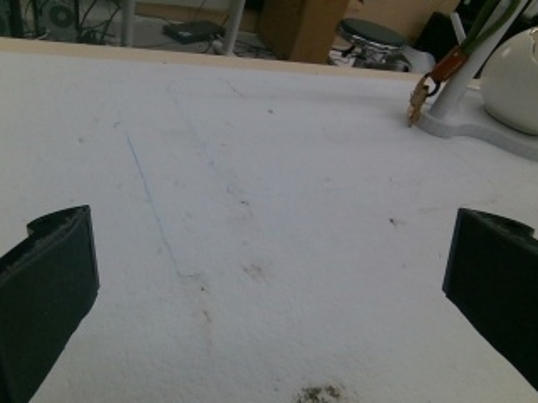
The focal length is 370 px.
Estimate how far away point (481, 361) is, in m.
0.200
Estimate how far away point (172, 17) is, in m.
2.281
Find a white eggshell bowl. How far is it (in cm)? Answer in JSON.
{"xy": [533, 84], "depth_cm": 41.2}
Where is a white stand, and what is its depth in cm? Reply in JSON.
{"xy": [458, 116], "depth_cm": 43.8}
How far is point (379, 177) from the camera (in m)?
0.317
